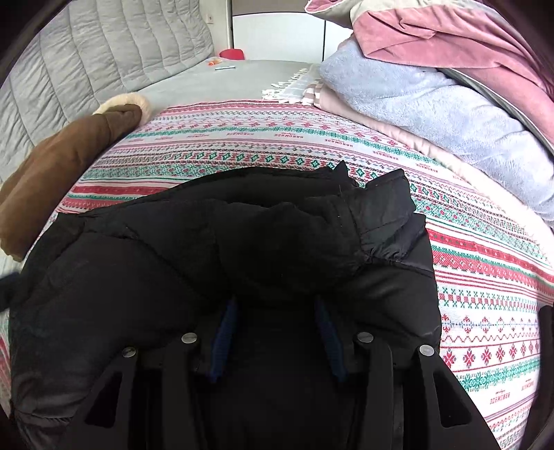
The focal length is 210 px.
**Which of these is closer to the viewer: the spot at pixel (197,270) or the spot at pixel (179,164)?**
the spot at pixel (197,270)

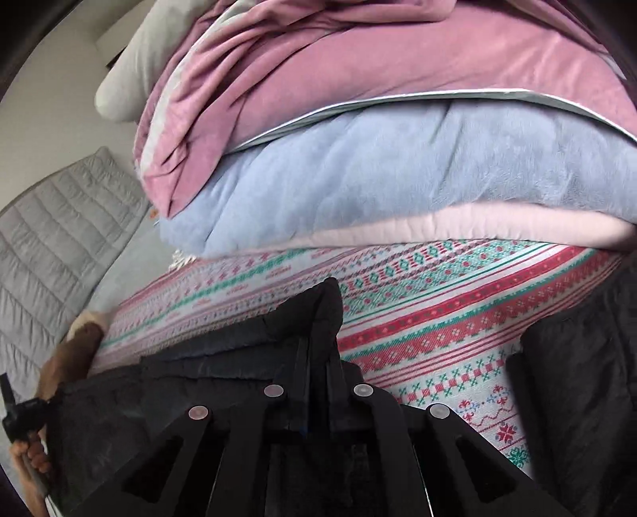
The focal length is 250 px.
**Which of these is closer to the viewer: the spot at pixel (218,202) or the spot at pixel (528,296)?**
the spot at pixel (528,296)

